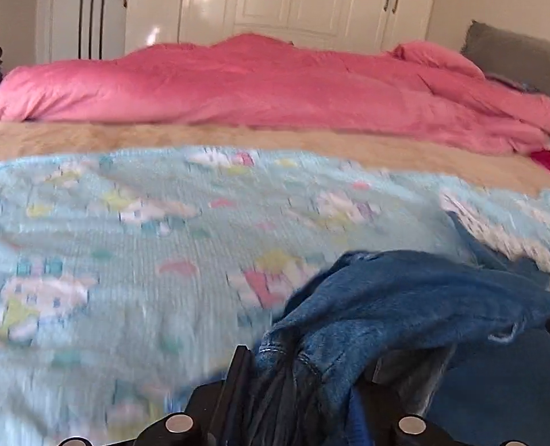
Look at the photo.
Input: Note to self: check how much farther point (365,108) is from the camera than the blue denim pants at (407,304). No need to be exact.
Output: roughly 673 millimetres
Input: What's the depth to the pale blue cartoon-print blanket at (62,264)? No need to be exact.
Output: roughly 285 millimetres
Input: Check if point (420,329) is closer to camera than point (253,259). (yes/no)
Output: yes
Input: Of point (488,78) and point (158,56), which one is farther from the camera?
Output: point (488,78)
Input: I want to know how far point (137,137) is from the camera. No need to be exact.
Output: roughly 588 millimetres
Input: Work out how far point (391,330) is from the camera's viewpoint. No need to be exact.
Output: roughly 101 millimetres
